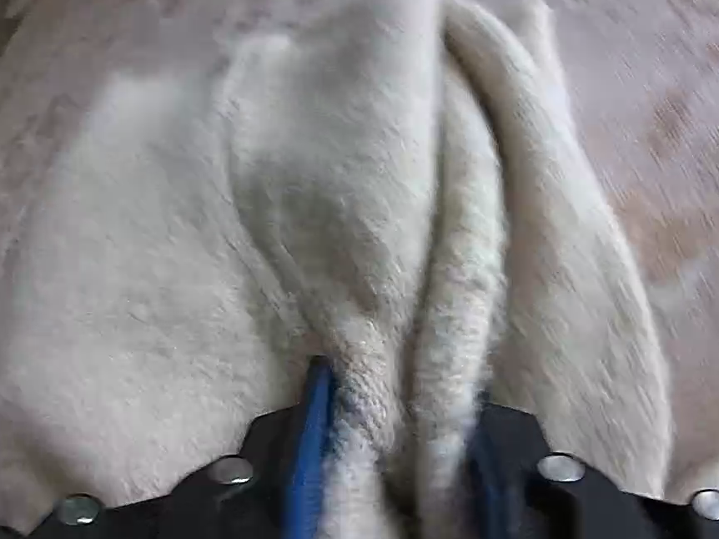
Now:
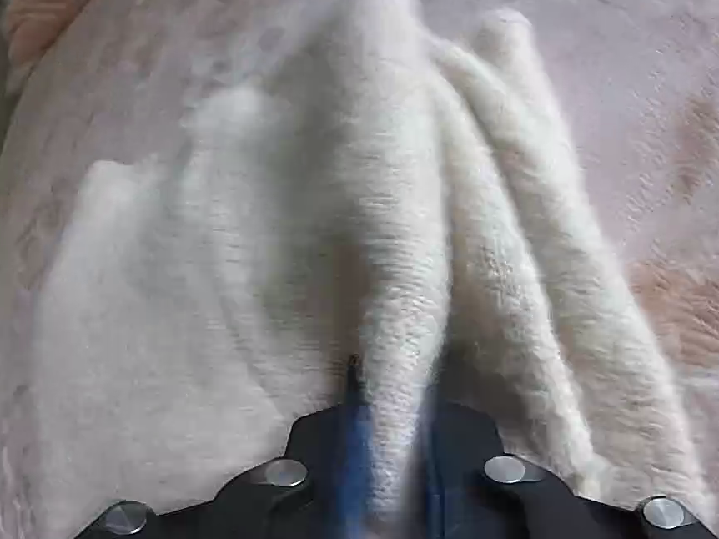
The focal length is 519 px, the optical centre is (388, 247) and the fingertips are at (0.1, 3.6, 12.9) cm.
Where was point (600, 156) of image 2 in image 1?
[593, 121]
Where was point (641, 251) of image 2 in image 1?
[618, 190]
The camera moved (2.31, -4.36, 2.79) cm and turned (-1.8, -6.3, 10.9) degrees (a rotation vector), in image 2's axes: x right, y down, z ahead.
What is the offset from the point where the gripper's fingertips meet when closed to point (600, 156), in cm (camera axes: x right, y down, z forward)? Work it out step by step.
Match in image 1: (593, 121)
Lens distortion: too large to triangulate
Estimated depth ≈ 15.5 cm
Right of the camera ≈ 6.8 cm
Down from the camera ≈ -2.9 cm
Offset = (right, down, depth) − fingertips = (6.8, -2.9, 15.5) − (0.1, 3.6, 12.9) = (6.7, -6.5, 2.6) cm
Between the fingers? no
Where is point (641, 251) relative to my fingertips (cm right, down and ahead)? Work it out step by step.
Match in image 1: (618, 190)
Lens distortion: large, but it mostly cancels out here
With the camera's turn undone = (618, 190) rotated by (1.8, 6.3, -10.9) degrees = (673, 119)
Shift in y = 119 − 251 = -132 px
Pixels from centre = 119 − 247 = -128 px
Depth = (focal length × move down − pixels from centre × move ahead) ÷ shift = (519 × (-4.36) − (-128) × 2.79) ÷ (-132) = (-2262.84 − (-357.12)) ÷ (-132) = -1905.72 ÷ (-132) = 14.4 cm
Right of the camera ≈ 7.7 cm
Down from the camera ≈ 0.1 cm
Offset = (right, down, depth) − fingertips = (7.7, 0.1, 14.4) − (0.1, 3.6, 12.9) = (7.6, -3.5, 1.5) cm
Between the fingers? no
